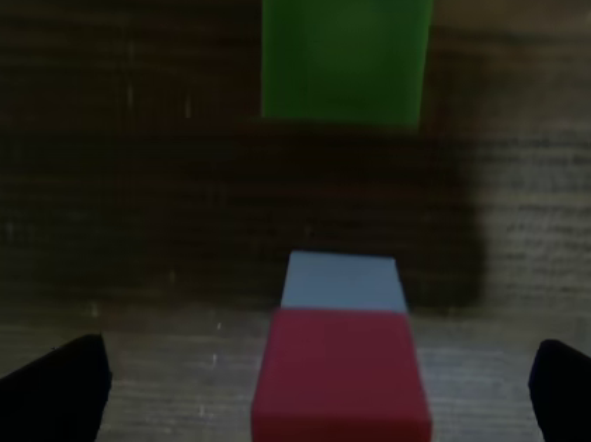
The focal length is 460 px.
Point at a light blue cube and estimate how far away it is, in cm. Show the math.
Position in the image: (346, 282)
Edges: (286, 280), (401, 283)
Apparent span = sqrt((401 - 286)^2 + (283 - 280)^2) = 115 px
Real span: about 2.5 cm
Depth = focal length * real span / apparent span = 460 * 2.5 / 115 = 10.0 cm
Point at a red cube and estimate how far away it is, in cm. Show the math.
Position in the image: (341, 380)
Edges: (259, 379), (419, 379)
Apparent span = 419 - 259 = 160 px
Real span: about 2.5 cm
Depth = focal length * real span / apparent span = 460 * 2.5 / 160 = 7.2 cm
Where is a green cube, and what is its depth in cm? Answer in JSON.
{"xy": [347, 34], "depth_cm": 7.1}
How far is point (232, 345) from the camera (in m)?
0.123
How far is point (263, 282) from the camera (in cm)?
11.6
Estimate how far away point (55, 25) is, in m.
0.097
